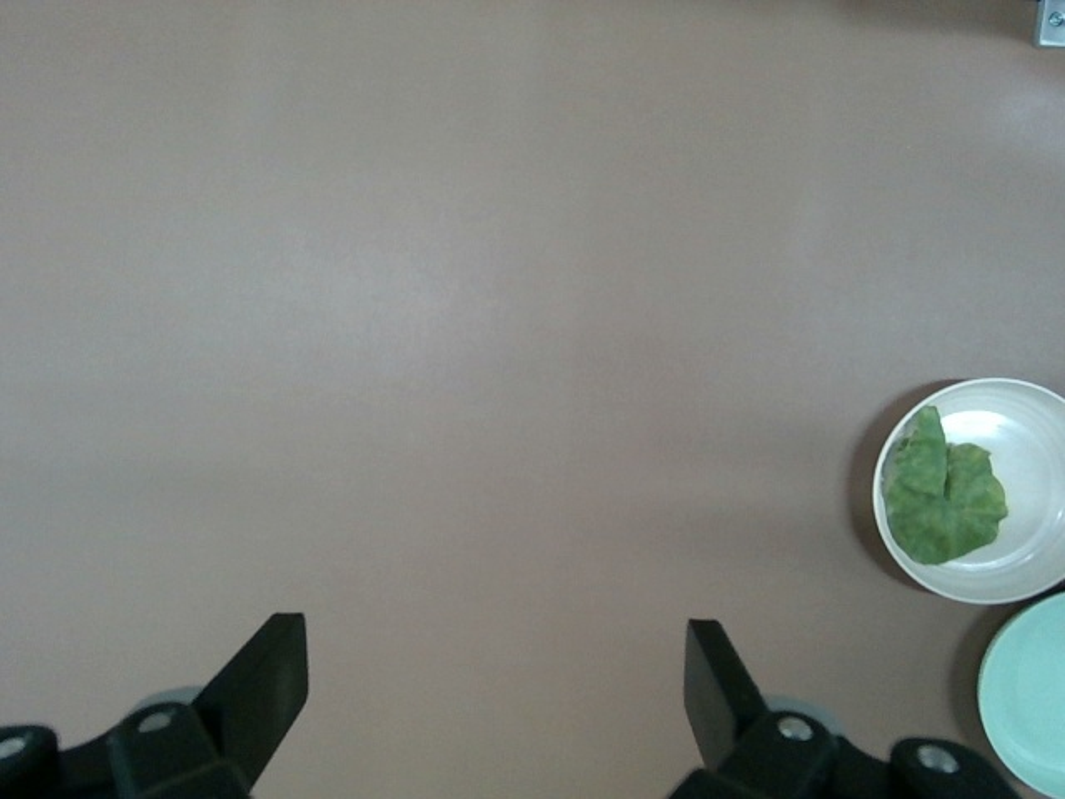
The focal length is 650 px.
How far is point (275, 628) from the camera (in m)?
0.139
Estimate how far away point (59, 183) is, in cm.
61.0
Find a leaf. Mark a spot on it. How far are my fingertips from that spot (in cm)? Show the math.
Where the fingertips would meet: pixel (497, 650), depth ≈ 16.4 cm
Leaf: pixel (944, 495), depth ≈ 56.2 cm
Ahead = object depth - fingertip depth = 56.2 - 16.4 = 39.8 cm
Right of the fingertips ≈ 36.8 cm
Down from the fingertips ≈ 1.6 cm
Distance = √(ahead² + right² + down²) = √(39.8² + 36.8² + 1.6²) = 54.2 cm
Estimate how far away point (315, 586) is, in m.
0.623
